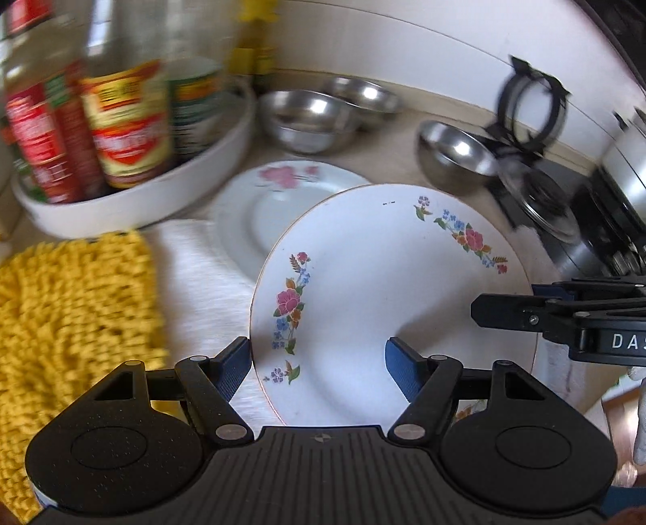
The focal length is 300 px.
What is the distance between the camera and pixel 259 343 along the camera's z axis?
0.471ft

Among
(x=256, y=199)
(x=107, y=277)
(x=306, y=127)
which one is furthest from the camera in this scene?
(x=306, y=127)

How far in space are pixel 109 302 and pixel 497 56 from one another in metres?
0.719

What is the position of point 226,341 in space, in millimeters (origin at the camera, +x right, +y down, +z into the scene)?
(-72, 51, 210)

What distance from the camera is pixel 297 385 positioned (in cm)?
14.2

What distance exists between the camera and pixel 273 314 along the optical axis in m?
0.150

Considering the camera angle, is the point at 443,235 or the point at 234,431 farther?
the point at 443,235

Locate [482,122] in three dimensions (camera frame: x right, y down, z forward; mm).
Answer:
(350, -334, 543)

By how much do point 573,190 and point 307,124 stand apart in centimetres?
67.1

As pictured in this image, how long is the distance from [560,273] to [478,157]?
0.204 meters

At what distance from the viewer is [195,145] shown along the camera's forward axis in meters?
0.252

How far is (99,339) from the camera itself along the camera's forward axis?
17.3cm

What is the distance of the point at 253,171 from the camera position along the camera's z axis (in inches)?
11.60

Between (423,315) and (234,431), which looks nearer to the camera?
(234,431)

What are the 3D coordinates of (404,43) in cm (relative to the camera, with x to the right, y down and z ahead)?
(13.8, -39.5, 39.5)

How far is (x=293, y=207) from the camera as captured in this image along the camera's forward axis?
0.285 metres

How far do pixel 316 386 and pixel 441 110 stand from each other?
58.3 centimetres

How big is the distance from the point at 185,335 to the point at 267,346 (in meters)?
0.097

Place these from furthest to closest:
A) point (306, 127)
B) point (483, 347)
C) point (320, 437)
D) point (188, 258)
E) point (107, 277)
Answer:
point (306, 127), point (188, 258), point (107, 277), point (483, 347), point (320, 437)

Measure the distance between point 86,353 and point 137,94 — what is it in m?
0.190

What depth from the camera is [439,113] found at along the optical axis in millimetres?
519

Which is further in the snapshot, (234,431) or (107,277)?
(107,277)

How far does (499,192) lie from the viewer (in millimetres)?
401
